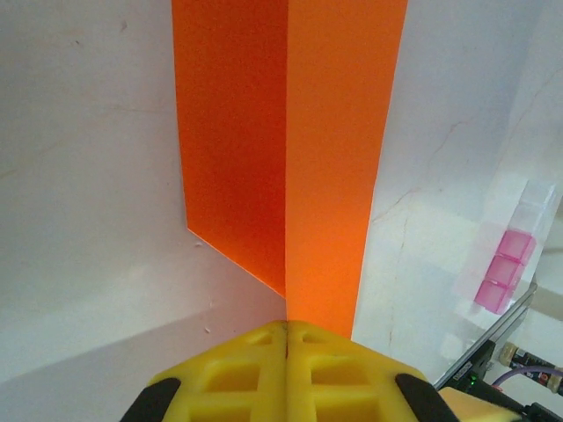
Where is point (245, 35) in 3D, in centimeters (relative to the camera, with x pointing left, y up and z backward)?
(0.8, 3.9, -7.7)

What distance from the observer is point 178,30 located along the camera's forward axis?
0.284ft

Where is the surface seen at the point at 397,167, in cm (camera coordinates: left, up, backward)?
(-6.0, 2.2, -17.9)

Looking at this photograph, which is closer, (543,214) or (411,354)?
(411,354)

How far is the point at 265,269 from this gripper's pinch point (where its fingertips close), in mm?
20

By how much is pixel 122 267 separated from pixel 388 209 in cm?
13.6

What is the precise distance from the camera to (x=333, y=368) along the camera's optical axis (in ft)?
0.236

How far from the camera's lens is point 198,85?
0.088 meters

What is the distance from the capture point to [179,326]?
119mm

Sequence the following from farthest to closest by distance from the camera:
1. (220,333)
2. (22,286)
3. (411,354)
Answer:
1. (411,354)
2. (220,333)
3. (22,286)

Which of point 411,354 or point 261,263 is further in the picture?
point 411,354

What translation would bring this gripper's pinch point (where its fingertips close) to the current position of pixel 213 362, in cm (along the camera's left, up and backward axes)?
(1.5, 0.4, 2.4)

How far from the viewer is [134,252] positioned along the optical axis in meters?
0.100

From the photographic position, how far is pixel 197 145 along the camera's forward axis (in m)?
0.094

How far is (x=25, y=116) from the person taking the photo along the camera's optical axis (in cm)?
7.4

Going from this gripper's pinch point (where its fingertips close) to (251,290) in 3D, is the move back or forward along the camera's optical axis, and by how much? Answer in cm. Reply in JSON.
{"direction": "forward", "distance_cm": 4.3}

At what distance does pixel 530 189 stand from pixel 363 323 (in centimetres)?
26.8

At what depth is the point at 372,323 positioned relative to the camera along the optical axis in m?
0.218

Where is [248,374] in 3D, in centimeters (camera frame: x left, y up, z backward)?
(0.7, -3.5, -7.3)

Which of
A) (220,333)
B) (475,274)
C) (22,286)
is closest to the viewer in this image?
(22,286)

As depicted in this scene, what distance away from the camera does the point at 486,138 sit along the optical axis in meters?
0.246

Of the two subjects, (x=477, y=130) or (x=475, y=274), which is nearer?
(x=477, y=130)

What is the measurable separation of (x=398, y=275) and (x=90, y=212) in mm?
187

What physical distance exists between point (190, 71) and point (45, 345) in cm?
8.2

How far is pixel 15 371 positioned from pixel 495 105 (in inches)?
11.40

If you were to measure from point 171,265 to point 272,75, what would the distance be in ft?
0.217

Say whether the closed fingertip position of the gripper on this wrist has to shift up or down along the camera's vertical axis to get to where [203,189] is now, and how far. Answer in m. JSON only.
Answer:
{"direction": "up", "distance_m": 0.041}
